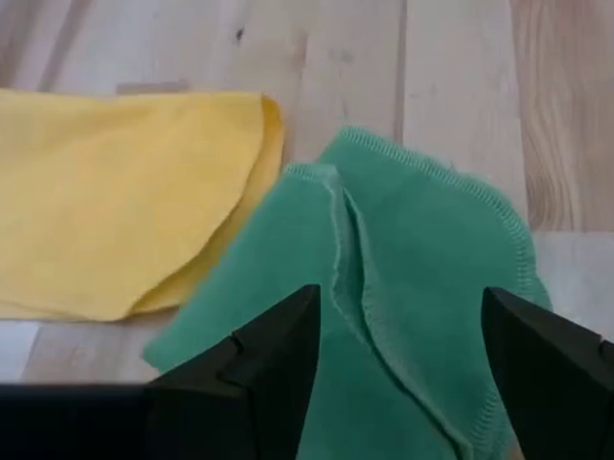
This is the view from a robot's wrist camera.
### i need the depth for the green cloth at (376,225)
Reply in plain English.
The depth is 5.4 in.

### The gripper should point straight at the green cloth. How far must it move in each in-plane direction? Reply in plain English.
Roughly 0.3 in left and 0.4 in up.

